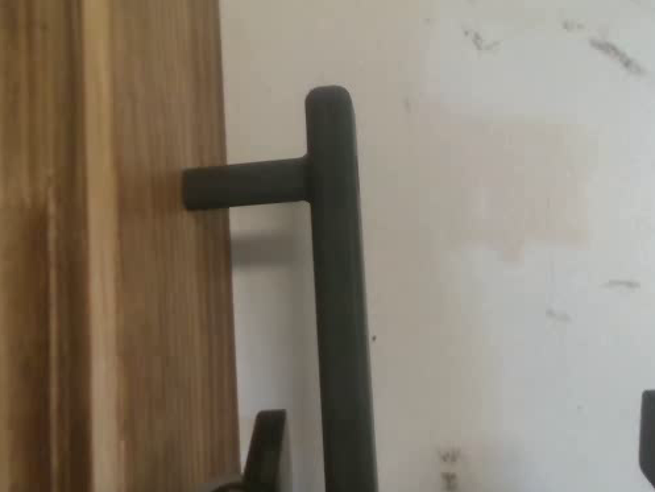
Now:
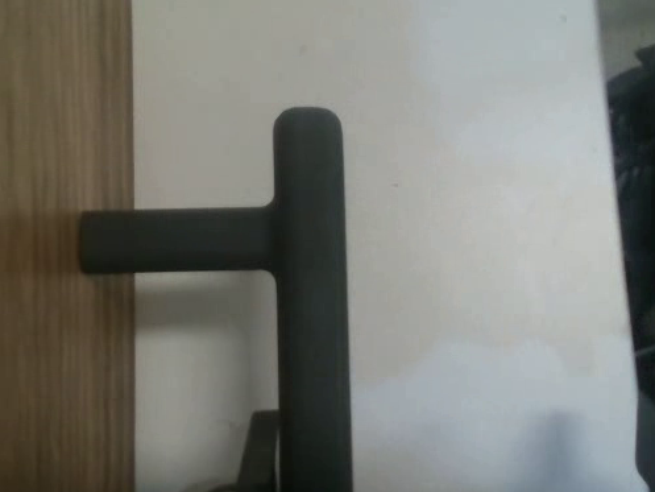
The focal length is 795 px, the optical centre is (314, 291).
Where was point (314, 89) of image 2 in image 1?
out of view
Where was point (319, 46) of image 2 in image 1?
out of view
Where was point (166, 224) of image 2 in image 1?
moved
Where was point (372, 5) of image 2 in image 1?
out of view
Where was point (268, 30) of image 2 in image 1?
out of view
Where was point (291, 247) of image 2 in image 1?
moved
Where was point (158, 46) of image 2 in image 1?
out of view
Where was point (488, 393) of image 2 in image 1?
out of view
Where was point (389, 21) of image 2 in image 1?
out of view
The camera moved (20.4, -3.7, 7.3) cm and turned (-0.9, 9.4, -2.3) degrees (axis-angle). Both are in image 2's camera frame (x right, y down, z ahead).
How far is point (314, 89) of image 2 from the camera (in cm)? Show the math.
Same point in image 1: out of view, so can't triangulate
Depth by eye ≈ 23.3 cm
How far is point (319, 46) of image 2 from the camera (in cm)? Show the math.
Same point in image 1: out of view, so can't triangulate
Depth by eye ≈ 23.5 cm
